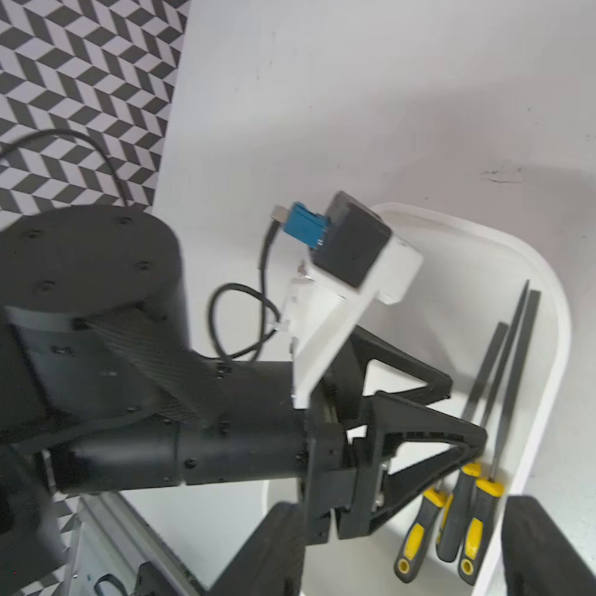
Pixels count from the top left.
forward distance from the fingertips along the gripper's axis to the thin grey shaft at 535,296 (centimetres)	16
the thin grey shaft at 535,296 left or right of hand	right
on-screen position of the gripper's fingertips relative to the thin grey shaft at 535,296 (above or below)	below
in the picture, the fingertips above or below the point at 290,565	above
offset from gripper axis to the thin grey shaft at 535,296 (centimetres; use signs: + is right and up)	11, -4
